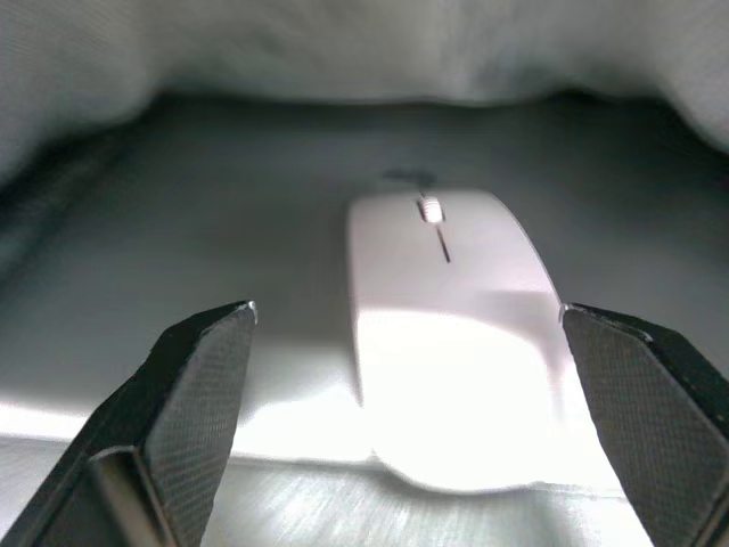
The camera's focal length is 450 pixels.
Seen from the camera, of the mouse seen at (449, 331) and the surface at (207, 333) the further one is the mouse seen at (449, 331).
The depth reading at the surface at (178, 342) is 7 cm.
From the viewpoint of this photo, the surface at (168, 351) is 7 cm away.
